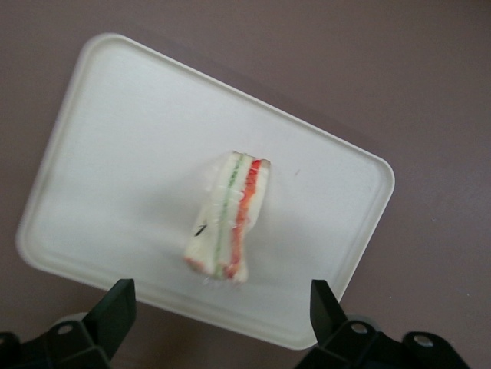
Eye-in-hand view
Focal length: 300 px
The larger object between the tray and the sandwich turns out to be the tray.
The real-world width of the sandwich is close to 67 mm.
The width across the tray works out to 271 mm.
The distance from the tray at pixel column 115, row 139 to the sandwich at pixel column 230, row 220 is 157 mm.
